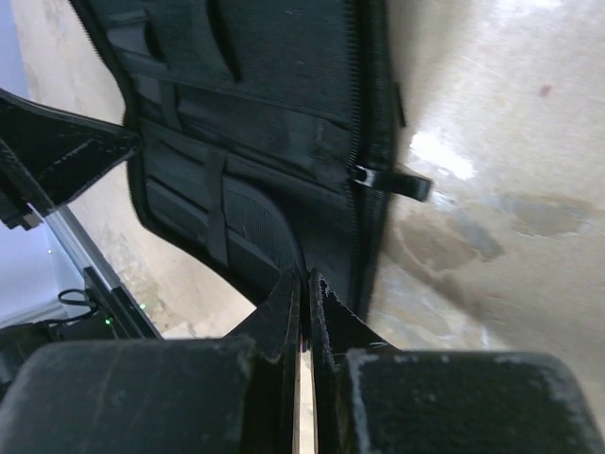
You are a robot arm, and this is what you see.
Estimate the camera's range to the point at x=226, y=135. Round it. around 8 inches
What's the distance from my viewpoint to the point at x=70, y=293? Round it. around 21 inches
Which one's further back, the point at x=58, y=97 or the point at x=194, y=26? the point at x=58, y=97
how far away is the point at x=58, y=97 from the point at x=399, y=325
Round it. around 17 inches
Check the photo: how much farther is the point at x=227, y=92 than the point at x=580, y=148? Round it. around 3 inches
